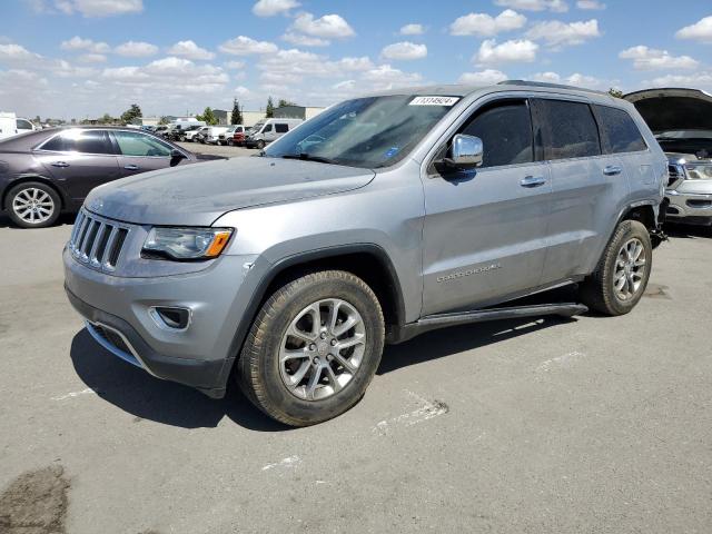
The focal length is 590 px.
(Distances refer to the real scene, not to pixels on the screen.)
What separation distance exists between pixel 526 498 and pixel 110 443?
2013mm

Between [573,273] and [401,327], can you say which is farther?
[573,273]

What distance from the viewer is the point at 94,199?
11.0 ft

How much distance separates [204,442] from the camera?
298cm

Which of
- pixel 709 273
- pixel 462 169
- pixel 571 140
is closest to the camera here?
pixel 462 169

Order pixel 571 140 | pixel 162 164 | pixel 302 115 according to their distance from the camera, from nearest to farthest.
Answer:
pixel 571 140
pixel 162 164
pixel 302 115

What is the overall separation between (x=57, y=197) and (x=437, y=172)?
724 centimetres

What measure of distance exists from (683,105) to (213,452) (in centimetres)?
1133

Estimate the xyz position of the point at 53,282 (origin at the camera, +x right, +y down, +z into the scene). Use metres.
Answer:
(-3.00, 0.15, 5.83)

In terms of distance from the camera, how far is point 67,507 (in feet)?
8.04

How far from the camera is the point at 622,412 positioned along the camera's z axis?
3361 millimetres

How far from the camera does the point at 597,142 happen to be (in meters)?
4.63

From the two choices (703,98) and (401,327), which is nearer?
(401,327)

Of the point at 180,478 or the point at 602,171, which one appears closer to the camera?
the point at 180,478

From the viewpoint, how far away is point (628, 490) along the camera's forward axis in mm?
2621

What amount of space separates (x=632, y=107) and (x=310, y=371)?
3.95 metres

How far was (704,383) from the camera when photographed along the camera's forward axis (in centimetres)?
377

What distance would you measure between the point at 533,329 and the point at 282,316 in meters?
2.63

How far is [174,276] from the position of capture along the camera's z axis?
267 cm

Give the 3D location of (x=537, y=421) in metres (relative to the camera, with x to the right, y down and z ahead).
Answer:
(1.00, 0.85, 3.23)

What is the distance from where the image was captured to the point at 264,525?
236 centimetres

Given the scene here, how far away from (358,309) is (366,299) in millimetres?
69

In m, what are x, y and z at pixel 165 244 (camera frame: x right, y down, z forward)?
(-0.89, -0.11, 2.73)
